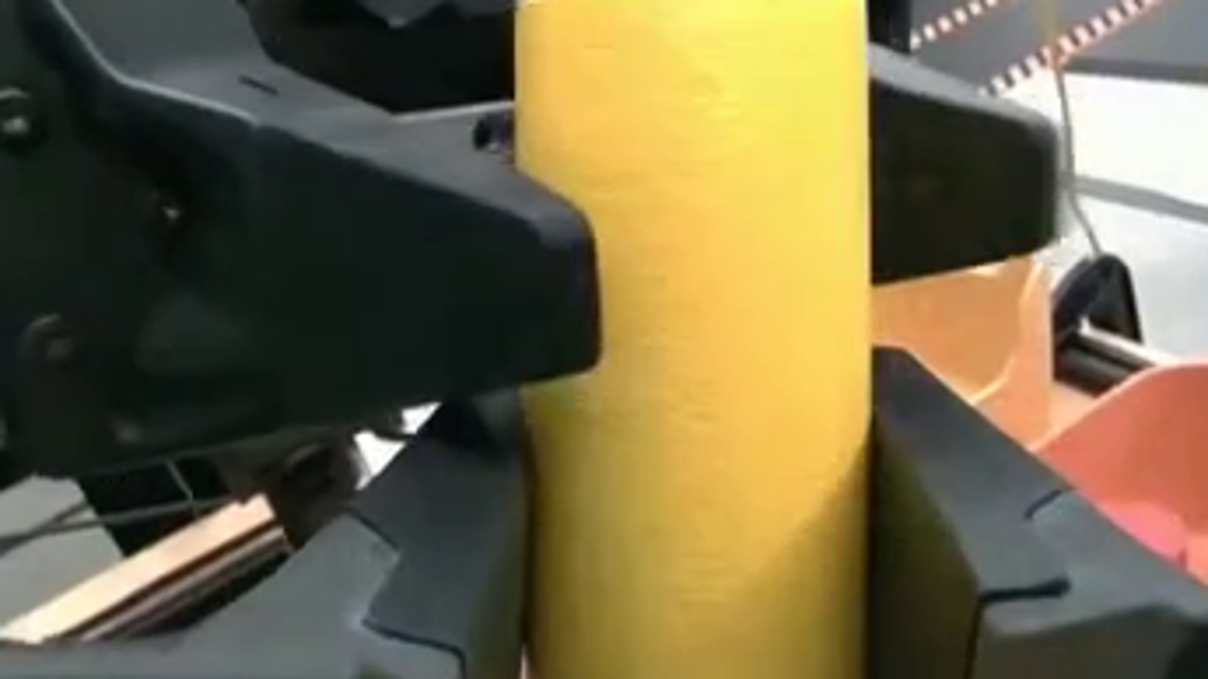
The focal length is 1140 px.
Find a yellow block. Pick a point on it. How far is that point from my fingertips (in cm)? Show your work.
Where the fingertips would meet: at (625, 424), depth ~ 10.9 cm
Yellow block: at (691, 71), depth ~ 8.1 cm
Ahead = object depth - fingertip depth = 8.1 - 10.9 = -2.8 cm
Right of the fingertips ~ 0.2 cm
Down from the fingertips ~ -3.0 cm
Distance = sqrt(ahead**2 + right**2 + down**2) = sqrt((-2.8)**2 + 0.2**2 + (-3.0)**2) = 4.1 cm
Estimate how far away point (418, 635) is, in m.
0.061
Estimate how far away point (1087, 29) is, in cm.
303.1
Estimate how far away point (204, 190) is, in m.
0.118
